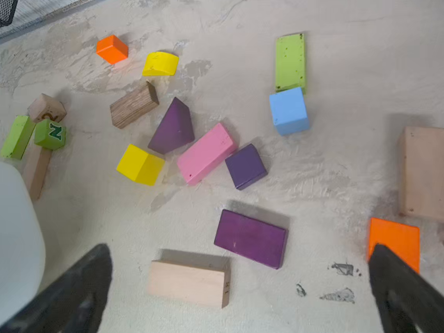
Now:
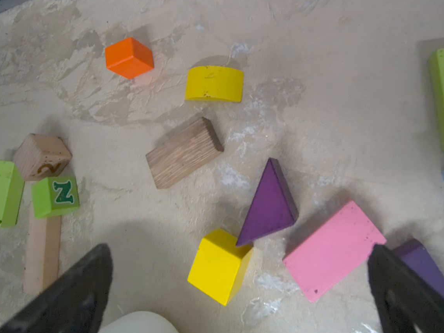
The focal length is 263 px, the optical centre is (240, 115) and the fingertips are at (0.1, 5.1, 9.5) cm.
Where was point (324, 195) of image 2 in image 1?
[210, 126]
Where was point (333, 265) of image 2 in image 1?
[201, 159]
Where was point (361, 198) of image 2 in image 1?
[231, 126]
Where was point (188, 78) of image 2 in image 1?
[146, 62]
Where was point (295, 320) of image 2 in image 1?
[181, 202]
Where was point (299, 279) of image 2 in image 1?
[182, 169]
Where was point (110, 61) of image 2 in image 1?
[98, 49]
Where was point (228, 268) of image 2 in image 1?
[140, 157]
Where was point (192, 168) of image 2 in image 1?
[137, 114]
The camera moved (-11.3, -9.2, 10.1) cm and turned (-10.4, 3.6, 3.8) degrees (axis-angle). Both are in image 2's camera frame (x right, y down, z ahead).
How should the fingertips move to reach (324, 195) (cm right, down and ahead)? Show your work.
Same point in image 1: (210, 126)
Lens distortion: small
Corrected for the turn = (210, 126) rotated by (10.4, -3.6, -3.8) degrees = (192, 80)
Shift in x = 192 - 324 = -132 px
Pixels from centre = 192 - 240 = -48 px
Depth = (focal length × move right - pixels from centre × move ahead) / shift = (263 × (-11.3) - (-48) × 10.1) / (-132) = (-2971.9 - (-484.8)) / (-132) = -2487.1 / (-132) = 18.8 cm
Right of the camera ≈ 6.0 cm
Down from the camera ≈ 5.4 cm
From the fingertips = (right, down, depth) - fingertips = (6.0, 5.4, 18.8) - (0.1, 5.1, 9.5) = (5.9, 0.3, 9.3) cm
If I closed now, would that point be between the fingertips? no
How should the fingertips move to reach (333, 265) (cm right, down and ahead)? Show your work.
Same point in image 1: (201, 159)
Lens distortion: small
Corrected for the turn = (201, 159) rotated by (10.4, -3.6, -3.8) degrees = (186, 114)
Shift in y = 114 - 265 = -151 px
Pixels from centre = 114 - 115 = -1 px
Depth = (focal length × move down - pixels from centre × move ahead) / shift = (263 × (-9.2) - (-1) × 10.1) / (-151) = (-2419.6 - (-10.1)) / (-151) = -2409.5 / (-151) = 16.0 cm
Right of the camera ≈ 5.6 cm
Down from the camera ≈ 8.5 cm
From the fingertips = (right, down, depth) - fingertips = (5.6, 8.5, 16.0) - (0.1, 5.1, 9.5) = (5.5, 3.4, 6.5) cm
If I closed now, would that point be between the fingertips? no
